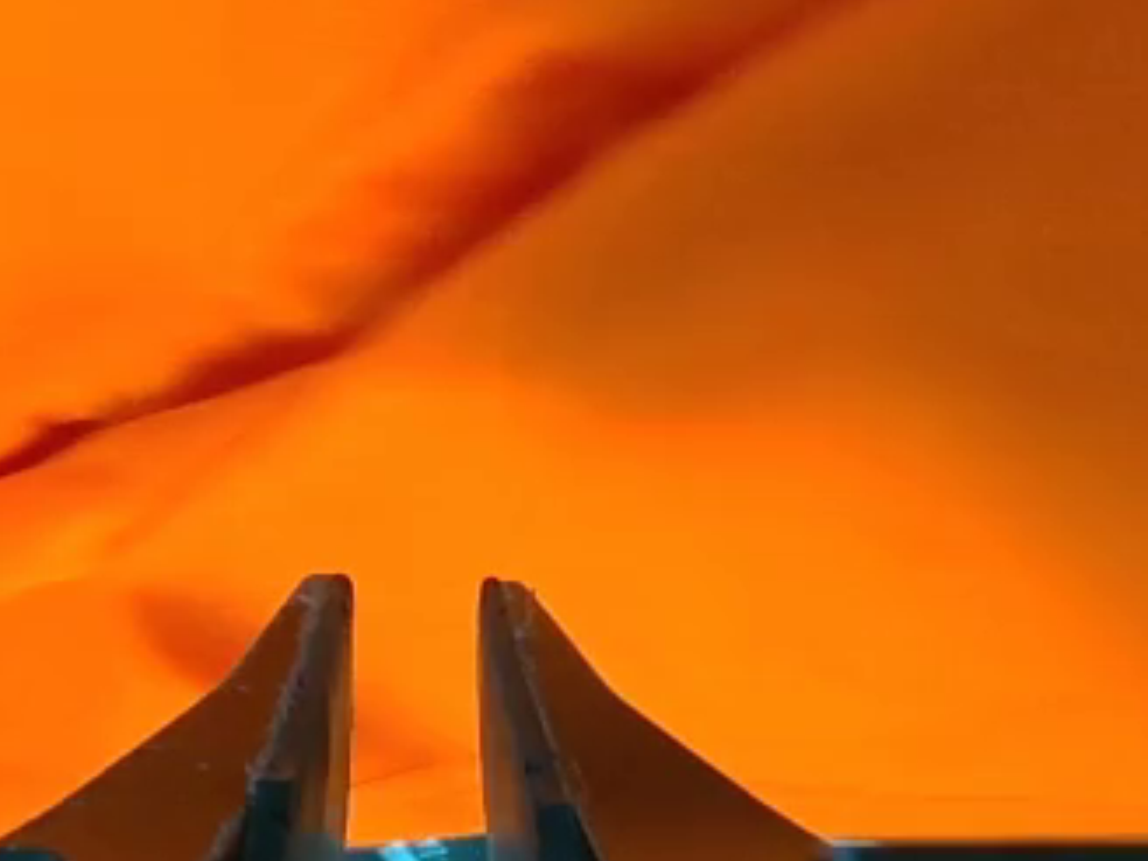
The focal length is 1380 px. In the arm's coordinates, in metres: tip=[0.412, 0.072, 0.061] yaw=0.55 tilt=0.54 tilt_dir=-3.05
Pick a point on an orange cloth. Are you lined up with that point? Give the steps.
Orange cloth: pixel (673, 99)
Where the gripper would land: (555, 417)
Gap right in the image ~ 0.009 m
Gap up in the image ~ 0.042 m
Image right, in the arm's axes = (cos(yaw), sin(yaw)) = (cos(0.55), sin(0.55)) = (0.853, 0.523)
Image up, in the arm's axes = (-sin(yaw), cos(yaw)) = (-0.523, 0.853)
Move = gap right * image right + gap up * image up = 0.009 * (0.853, 0.523) + 0.042 * (-0.523, 0.853) = (-0.014, 0.041) m
New position = tip + move = (0.412, 0.072) + (-0.014, 0.041) = (0.398, 0.113) m
Length of the move = sqrt((-0.014)**2 + 0.041**2) = 0.043 m
Lined up (within 0.02 m)? 0.043 >= 0.02, so no
